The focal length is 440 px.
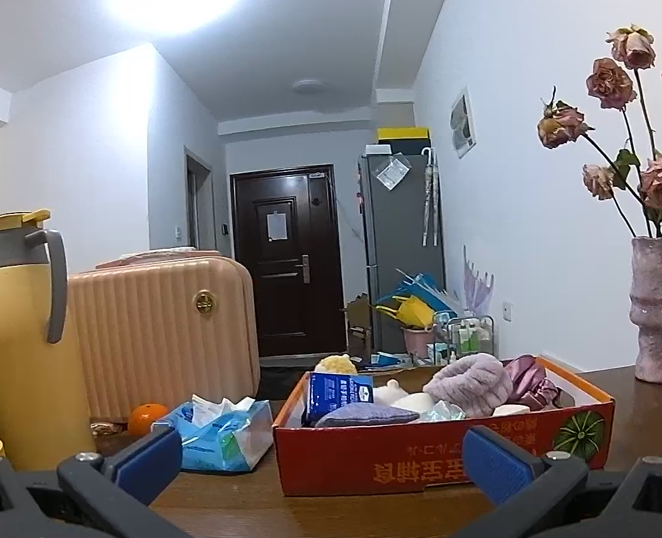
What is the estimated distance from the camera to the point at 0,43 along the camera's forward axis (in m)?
2.07

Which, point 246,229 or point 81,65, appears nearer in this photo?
point 81,65

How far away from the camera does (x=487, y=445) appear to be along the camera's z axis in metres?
0.11

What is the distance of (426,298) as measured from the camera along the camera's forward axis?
104.48 inches

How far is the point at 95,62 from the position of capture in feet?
8.89

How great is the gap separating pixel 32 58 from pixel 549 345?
3.61 meters

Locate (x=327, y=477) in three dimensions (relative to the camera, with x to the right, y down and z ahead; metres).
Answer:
(-0.003, 0.183, 0.360)

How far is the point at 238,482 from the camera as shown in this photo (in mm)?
400

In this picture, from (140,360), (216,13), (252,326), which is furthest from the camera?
(216,13)

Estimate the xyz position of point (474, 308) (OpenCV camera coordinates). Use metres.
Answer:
(0.808, 0.210, 2.384)

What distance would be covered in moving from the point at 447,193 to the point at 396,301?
0.81 m

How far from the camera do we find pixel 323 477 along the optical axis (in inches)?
14.18

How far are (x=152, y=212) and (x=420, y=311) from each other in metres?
1.86

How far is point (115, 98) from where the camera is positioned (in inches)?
106.34

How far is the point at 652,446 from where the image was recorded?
1.165ft

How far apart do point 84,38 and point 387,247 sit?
2660mm

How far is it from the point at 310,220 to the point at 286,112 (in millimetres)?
1225

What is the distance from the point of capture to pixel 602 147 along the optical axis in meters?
1.03

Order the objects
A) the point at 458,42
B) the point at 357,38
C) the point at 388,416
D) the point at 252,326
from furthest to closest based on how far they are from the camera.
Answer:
the point at 357,38
the point at 458,42
the point at 252,326
the point at 388,416

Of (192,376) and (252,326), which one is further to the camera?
(252,326)

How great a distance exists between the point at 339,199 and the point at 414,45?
2.15m

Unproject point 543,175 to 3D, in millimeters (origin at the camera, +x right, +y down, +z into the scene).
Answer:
(765, -354, 1444)

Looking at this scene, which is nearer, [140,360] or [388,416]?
[388,416]
